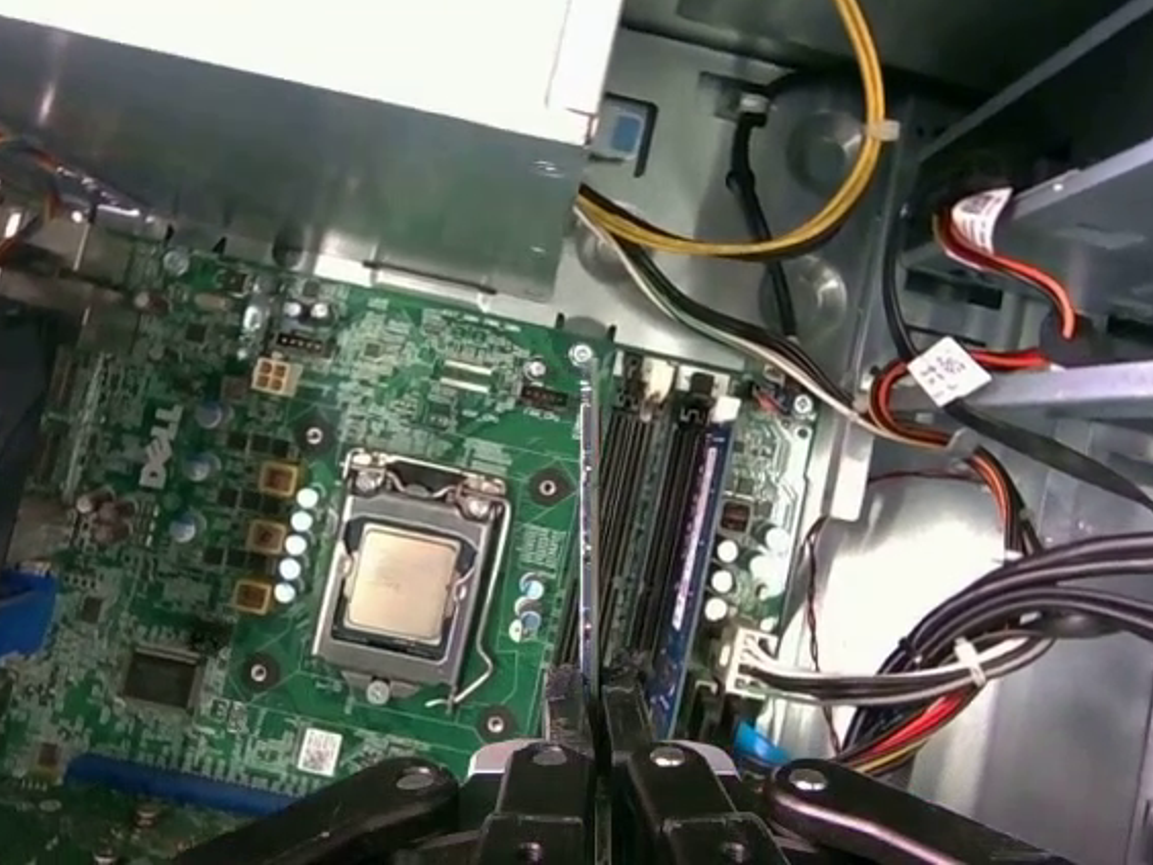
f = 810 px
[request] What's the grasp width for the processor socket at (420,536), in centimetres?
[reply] Approx. 4.6 centimetres.
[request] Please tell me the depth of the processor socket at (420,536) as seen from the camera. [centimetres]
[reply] Approx. 25.0 centimetres.
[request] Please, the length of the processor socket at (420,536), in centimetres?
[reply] Approx. 6.7 centimetres.
